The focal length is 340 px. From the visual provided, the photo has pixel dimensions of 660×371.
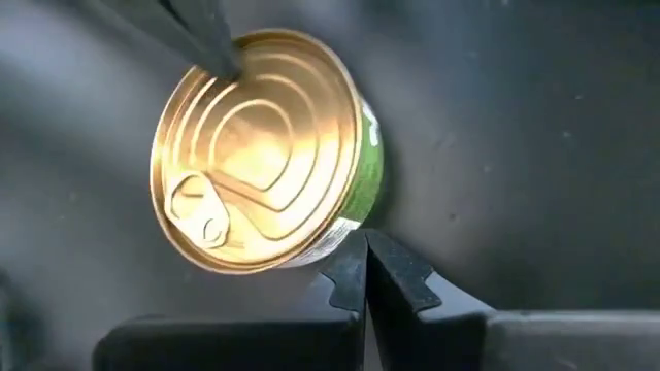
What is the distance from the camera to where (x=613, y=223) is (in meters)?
0.10

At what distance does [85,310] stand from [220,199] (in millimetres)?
135

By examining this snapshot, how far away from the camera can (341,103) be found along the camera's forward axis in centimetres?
10.3

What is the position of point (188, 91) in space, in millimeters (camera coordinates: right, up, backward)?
(-55, 36, -125)

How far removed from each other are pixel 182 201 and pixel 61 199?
146 mm

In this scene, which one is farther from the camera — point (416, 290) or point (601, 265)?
point (601, 265)

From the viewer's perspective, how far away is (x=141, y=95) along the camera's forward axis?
190 mm

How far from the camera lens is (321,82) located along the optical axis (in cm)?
10.7

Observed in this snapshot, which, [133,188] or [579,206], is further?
[133,188]

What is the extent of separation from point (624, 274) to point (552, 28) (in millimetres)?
82

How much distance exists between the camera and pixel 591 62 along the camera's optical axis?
0.351ft

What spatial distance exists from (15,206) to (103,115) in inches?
3.75

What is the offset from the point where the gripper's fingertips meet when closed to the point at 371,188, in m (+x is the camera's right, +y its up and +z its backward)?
(0.002, 0.018, -0.008)

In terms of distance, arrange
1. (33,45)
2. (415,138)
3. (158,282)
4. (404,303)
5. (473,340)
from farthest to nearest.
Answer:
(33,45) → (158,282) → (415,138) → (404,303) → (473,340)

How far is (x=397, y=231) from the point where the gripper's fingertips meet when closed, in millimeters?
17

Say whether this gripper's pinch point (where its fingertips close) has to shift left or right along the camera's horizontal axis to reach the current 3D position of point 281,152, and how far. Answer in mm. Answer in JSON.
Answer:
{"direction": "left", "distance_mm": 28}

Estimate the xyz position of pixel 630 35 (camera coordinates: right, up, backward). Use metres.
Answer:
(0.093, 0.048, -0.104)

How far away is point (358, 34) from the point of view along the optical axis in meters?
0.14

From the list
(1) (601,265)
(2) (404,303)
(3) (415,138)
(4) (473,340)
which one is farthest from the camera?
(3) (415,138)

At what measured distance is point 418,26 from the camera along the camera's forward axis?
13.2cm

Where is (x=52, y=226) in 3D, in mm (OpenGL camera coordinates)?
(-175, -25, -203)

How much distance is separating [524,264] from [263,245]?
3.25 inches

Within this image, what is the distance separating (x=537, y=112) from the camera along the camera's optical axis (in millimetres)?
111

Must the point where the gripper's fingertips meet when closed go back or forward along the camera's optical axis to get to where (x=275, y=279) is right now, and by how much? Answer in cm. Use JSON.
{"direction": "forward", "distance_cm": 2.8}

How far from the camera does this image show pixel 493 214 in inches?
4.35

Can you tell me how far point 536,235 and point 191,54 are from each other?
126mm
